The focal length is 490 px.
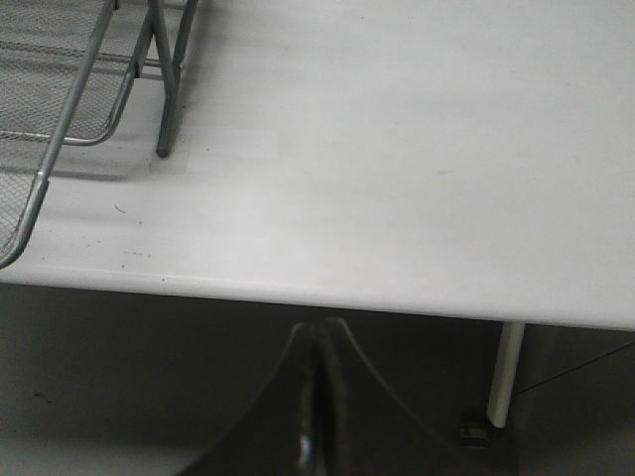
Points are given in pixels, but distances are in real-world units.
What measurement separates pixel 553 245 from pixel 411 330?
516 millimetres

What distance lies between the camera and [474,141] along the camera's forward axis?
44.0 cm

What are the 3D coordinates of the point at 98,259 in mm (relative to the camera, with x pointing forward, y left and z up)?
(361, 158, -24)

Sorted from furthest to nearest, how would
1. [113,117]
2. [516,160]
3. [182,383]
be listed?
[182,383]
[516,160]
[113,117]

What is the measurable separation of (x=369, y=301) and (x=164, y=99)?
254 mm

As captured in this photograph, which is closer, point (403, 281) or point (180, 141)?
point (403, 281)

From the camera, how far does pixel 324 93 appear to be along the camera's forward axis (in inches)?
17.92

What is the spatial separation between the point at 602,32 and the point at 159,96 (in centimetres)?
46.3

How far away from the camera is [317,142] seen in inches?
16.84

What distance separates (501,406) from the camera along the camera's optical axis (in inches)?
33.97

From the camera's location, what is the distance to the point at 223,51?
471 millimetres

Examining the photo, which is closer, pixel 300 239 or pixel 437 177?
pixel 300 239

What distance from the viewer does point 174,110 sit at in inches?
16.59

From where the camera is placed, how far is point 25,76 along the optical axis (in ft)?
1.410

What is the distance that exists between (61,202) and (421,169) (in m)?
0.292

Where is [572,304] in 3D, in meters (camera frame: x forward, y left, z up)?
(0.372, -0.195, -0.059)

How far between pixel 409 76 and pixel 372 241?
185 mm

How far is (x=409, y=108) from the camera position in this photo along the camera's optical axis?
45.3 centimetres

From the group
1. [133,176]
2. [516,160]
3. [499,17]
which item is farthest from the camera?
[499,17]

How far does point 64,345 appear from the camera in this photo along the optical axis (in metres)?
0.998

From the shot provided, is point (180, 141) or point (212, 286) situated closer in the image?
point (212, 286)

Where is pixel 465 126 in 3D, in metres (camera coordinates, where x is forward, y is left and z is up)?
(0.448, -0.138, 0.091)

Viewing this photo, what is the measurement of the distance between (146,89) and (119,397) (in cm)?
73.4
